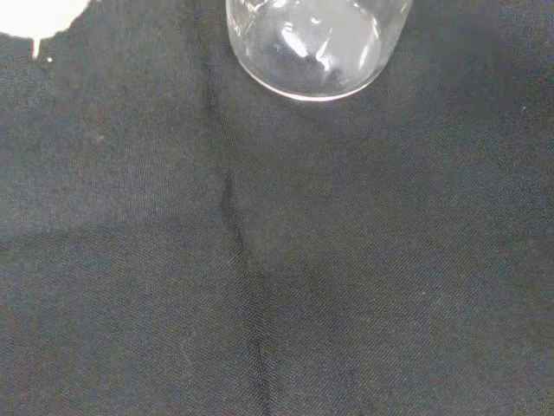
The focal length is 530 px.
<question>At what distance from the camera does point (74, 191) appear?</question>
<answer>~18.0 cm</answer>
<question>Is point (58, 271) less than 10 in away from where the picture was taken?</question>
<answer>yes</answer>
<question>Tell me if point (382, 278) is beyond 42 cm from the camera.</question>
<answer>no</answer>
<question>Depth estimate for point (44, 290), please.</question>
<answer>~16.8 cm</answer>
